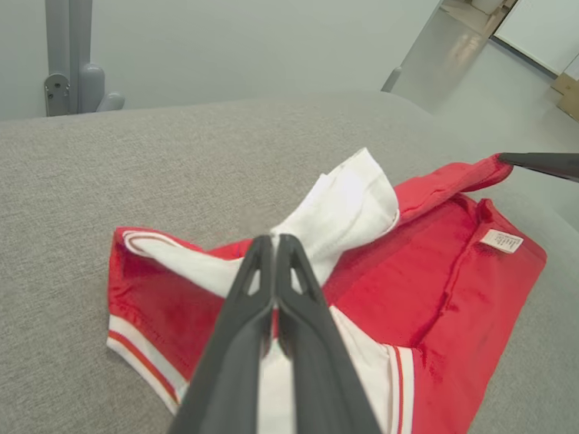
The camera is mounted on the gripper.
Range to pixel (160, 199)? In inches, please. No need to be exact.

I'd say 11 in.

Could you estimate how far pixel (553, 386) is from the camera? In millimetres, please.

Looks like 331 mm.

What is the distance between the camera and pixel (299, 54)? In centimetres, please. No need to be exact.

Roughly 91 cm.

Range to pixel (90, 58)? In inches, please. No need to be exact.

23 in from the camera.

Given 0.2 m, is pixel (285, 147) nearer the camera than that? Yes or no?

No.

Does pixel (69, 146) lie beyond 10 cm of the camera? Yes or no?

Yes.

